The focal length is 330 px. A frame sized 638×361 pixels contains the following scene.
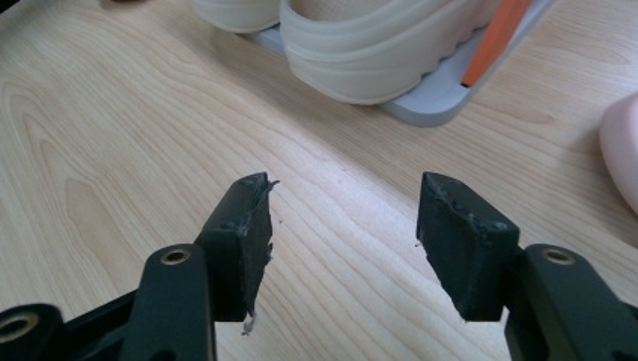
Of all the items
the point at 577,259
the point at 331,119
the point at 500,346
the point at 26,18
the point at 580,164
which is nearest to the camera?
the point at 577,259

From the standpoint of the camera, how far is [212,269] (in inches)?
2.86

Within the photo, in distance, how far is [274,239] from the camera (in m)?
0.183

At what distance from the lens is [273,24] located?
24.8 cm

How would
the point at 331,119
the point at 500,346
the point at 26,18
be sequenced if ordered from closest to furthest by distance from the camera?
the point at 500,346 → the point at 331,119 → the point at 26,18

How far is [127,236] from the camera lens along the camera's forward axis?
0.206 m

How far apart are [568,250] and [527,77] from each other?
0.165 metres

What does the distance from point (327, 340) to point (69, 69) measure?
0.338 meters

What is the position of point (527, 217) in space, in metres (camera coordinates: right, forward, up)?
(0.103, 0.160, -0.018)

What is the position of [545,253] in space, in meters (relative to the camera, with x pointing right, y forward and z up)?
(0.047, 0.068, -0.015)

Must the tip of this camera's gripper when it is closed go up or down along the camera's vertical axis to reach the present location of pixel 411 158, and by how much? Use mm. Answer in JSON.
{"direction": "up", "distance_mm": 19}

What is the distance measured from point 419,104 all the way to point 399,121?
1.6 centimetres

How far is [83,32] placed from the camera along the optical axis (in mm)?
334

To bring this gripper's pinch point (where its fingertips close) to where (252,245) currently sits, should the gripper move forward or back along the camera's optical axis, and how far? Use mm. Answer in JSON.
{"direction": "back", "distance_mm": 33}

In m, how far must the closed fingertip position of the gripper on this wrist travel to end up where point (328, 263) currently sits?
0.069

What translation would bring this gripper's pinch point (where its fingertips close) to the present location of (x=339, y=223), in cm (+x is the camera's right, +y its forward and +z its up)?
(0.3, 6.7, -1.7)

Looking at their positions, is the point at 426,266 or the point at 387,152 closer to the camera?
the point at 426,266

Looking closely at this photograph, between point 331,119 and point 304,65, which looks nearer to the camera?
point 304,65

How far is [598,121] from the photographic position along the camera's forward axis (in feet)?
0.571

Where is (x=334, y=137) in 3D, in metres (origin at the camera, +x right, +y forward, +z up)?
(0.010, 0.206, 0.027)

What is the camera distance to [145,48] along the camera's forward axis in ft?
0.972

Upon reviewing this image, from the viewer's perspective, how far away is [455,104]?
0.603ft

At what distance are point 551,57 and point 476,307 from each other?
0.192 meters

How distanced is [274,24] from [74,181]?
189mm

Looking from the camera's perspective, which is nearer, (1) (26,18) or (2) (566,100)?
(2) (566,100)

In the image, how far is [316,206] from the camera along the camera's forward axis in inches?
7.36

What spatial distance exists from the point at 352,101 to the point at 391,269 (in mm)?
94
